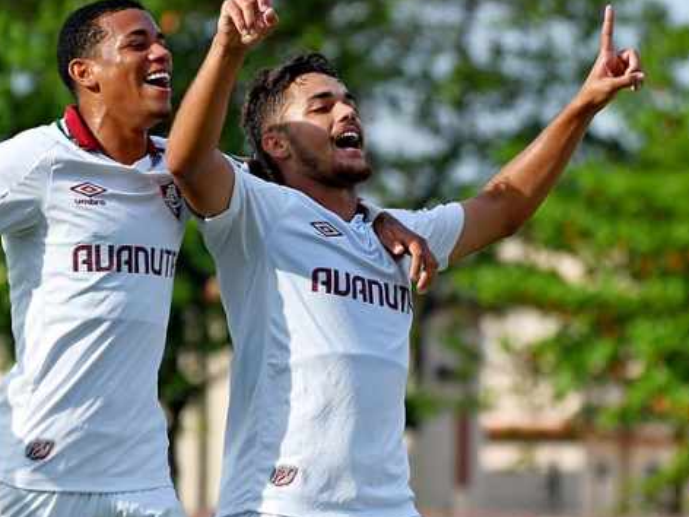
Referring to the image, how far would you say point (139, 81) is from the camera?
6.57 meters

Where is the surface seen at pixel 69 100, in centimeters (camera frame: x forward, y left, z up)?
(2925, 385, 222)

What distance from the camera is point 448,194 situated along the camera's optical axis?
37.4 meters

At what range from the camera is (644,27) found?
1518 inches

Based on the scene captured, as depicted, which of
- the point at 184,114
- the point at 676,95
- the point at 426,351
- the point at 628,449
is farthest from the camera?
the point at 628,449

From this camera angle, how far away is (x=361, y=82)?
35.8 m

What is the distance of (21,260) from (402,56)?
31648 millimetres

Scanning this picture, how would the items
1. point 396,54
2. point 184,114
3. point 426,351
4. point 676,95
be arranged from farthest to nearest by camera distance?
point 426,351 → point 396,54 → point 676,95 → point 184,114

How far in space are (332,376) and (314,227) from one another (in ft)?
1.58

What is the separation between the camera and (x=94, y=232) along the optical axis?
21.0 feet

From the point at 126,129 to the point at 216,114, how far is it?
75cm

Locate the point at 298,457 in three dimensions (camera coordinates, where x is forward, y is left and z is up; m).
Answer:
(6.13, 0.13, -0.58)

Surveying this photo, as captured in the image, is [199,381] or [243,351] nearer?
[243,351]

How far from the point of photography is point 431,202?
121ft

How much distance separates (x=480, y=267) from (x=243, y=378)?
26823 mm

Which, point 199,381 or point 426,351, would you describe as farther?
point 426,351

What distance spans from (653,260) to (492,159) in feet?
22.9

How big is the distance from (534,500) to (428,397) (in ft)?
91.9

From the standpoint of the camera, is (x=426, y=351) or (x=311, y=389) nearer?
(x=311, y=389)

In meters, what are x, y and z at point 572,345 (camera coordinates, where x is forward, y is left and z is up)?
(31.29, -3.40, -1.29)

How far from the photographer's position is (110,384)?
6347 millimetres

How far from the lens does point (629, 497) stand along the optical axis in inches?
1302

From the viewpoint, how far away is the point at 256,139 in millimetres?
6848
